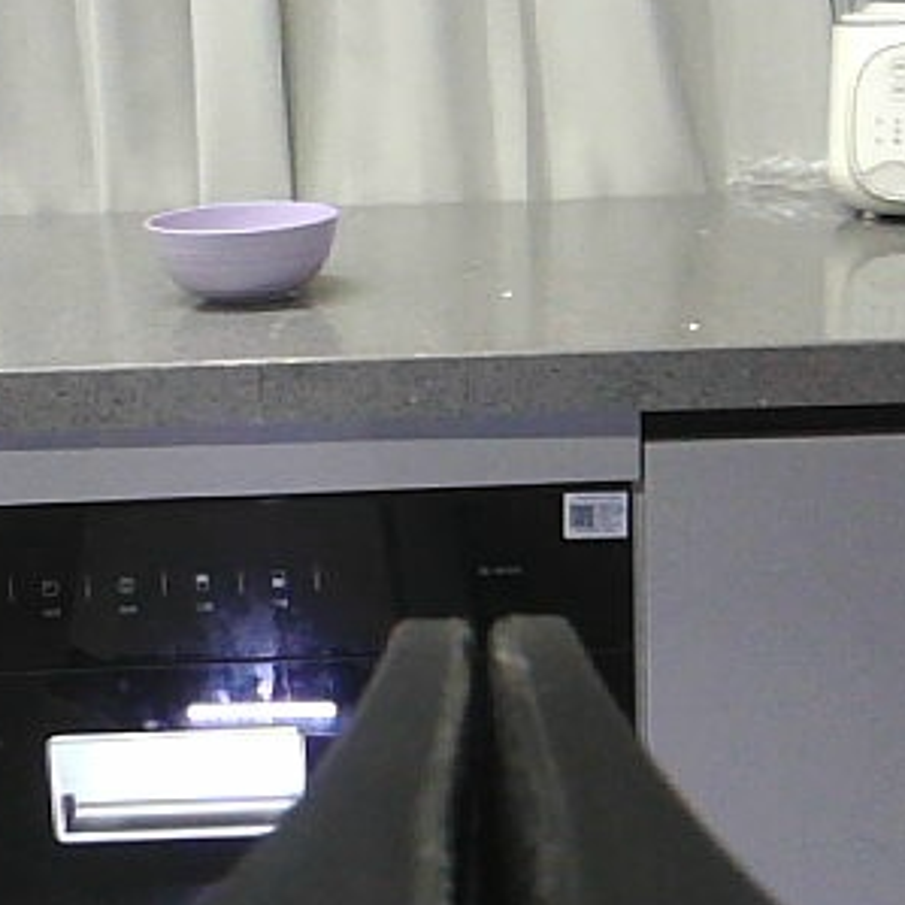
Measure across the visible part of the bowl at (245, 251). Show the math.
True span ≈ 11.1 cm
Endpoints: (161, 251), (328, 251)
Apparent span = 328 - 161 = 167 px
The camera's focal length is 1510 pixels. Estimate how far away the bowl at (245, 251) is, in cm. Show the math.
Distance = focal length · true span / apparent span = 1510 · 11.1 / 167 = 100.4 cm
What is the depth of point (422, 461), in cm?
91.8
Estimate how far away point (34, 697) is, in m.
0.958
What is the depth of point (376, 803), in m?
0.088
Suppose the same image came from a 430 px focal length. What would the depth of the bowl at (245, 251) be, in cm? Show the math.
Distance = focal length · true span / apparent span = 430 · 11.1 / 167 = 28.6 cm
